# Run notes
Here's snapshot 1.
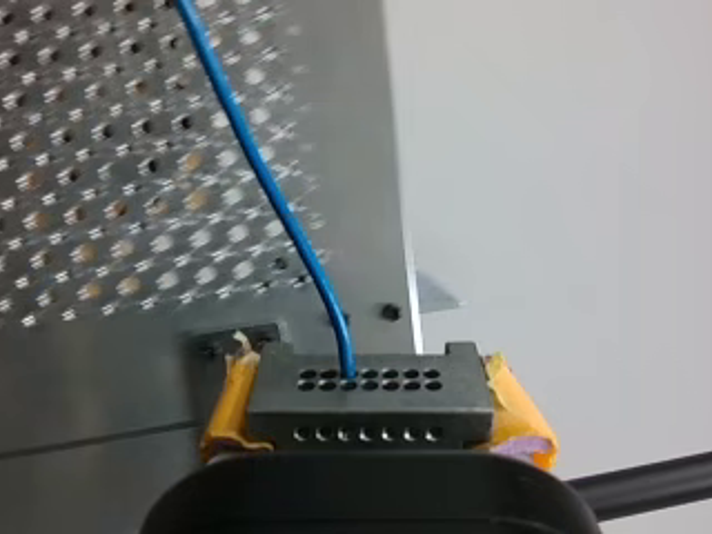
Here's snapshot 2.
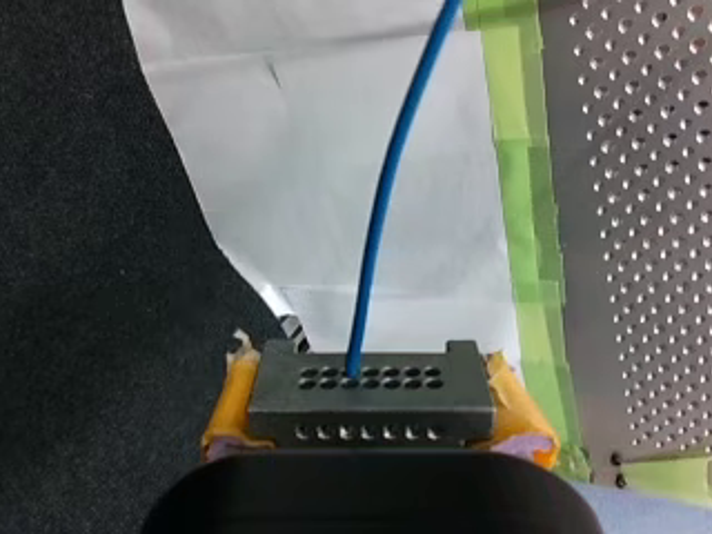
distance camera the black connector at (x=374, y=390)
Measured from the camera, the black connector at (x=374, y=390) is 11.4 centimeters away.
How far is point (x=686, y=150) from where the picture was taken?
The distance between the lens and point (x=686, y=150) is 45.8 centimeters.
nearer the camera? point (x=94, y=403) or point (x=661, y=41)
Looking at point (x=94, y=403) and point (x=661, y=41), what sits nearer the lens is point (x=661, y=41).
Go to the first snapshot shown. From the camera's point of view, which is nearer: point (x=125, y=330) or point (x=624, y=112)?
Checking point (x=125, y=330) against point (x=624, y=112), the one with less depth is point (x=125, y=330).
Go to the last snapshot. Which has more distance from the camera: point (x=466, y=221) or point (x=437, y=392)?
For point (x=437, y=392) versus point (x=466, y=221), the deeper object is point (x=466, y=221).
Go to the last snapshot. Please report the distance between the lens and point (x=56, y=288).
Point (x=56, y=288) has a depth from the camera of 57.8 centimeters.
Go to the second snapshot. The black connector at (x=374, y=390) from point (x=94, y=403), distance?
From the black connector at (x=374, y=390) to point (x=94, y=403) it is 53.6 centimeters.
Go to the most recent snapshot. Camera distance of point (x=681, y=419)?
Relative to the camera, point (x=681, y=419) sits at a depth of 57.5 centimeters.
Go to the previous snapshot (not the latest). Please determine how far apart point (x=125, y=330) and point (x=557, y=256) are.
Straight-line distance, point (x=125, y=330) to point (x=557, y=256): 26.3 centimeters.
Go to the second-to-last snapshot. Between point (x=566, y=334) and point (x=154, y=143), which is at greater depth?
As for point (x=566, y=334) and point (x=154, y=143), the farther away is point (x=566, y=334).
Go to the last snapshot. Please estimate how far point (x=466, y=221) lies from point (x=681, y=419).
The segment joining point (x=466, y=221) and point (x=681, y=419) has a length of 25.4 centimeters.
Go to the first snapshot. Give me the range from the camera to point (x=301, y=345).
Looking through the camera, point (x=301, y=345) is about 37.2 centimeters away.
